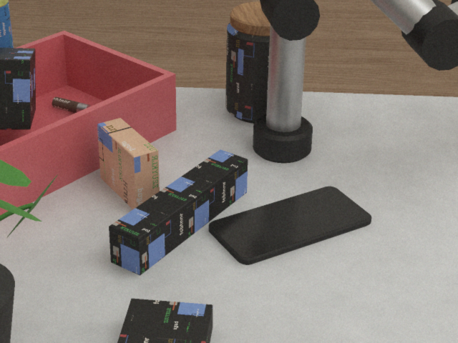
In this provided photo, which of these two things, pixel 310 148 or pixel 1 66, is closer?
pixel 1 66

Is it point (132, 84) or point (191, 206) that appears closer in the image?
point (191, 206)

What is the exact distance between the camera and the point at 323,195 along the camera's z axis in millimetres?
974

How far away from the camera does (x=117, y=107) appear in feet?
3.341

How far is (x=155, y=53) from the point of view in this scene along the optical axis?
2955 mm

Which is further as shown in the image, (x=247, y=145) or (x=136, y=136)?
(x=247, y=145)

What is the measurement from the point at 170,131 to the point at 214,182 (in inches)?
7.82

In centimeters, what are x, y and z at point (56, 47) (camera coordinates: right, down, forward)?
(-22.3, -16.0, 117.5)

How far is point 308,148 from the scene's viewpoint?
3.450 feet

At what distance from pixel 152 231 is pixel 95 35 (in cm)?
231.3

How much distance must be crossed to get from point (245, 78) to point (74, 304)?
395 millimetres

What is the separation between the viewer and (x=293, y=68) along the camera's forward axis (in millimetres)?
1001

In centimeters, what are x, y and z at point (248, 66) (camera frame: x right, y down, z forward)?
(2.3, -12.6, 108.9)

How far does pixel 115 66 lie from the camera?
1.131 meters

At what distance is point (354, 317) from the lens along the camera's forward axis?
813mm

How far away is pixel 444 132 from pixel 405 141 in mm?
57

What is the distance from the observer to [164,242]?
0.879 metres
